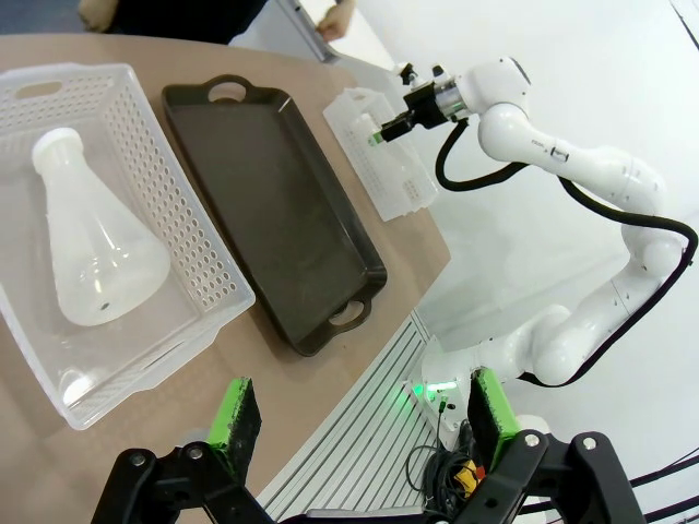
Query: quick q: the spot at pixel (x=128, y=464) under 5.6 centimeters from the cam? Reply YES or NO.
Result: NO
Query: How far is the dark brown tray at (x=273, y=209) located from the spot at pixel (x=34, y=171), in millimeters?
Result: 329
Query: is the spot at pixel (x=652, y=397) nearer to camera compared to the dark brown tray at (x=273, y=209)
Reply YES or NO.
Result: NO
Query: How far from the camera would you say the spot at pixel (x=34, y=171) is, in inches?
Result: 11.3
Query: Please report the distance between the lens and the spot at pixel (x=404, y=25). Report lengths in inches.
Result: 56.7
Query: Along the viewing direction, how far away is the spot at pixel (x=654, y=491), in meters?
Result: 1.486
